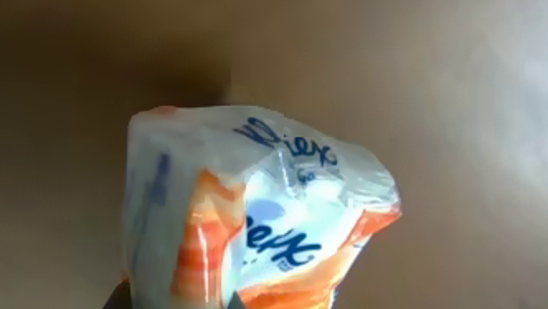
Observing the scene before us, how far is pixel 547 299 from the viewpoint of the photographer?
179 millimetres

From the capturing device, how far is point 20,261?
0.472 feet

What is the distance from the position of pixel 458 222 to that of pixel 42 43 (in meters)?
0.122

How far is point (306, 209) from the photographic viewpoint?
99 millimetres

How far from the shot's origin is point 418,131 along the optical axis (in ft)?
0.486

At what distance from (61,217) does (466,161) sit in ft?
0.360

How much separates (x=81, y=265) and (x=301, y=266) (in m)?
0.072

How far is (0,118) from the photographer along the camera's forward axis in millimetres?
126

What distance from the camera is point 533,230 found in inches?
6.60

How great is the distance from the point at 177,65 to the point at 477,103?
77 millimetres

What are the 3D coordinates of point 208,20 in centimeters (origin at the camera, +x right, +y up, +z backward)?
(-1.6, 3.2, -12.6)

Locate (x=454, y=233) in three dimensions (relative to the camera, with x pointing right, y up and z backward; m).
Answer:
(0.049, -0.022, -0.164)

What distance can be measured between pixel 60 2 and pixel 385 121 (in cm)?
8.7

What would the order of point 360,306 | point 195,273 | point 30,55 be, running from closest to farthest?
point 195,273 < point 30,55 < point 360,306

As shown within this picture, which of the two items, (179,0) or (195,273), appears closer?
(195,273)

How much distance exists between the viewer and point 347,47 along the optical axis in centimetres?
13.5

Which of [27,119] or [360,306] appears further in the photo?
[360,306]

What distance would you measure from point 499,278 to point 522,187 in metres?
0.030

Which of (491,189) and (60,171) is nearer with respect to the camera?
(60,171)

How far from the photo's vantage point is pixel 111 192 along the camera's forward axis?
0.457 ft

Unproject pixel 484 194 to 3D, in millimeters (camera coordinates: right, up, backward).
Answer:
(56, -10, -160)

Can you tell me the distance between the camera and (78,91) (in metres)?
0.127

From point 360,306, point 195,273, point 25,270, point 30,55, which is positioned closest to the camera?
point 195,273
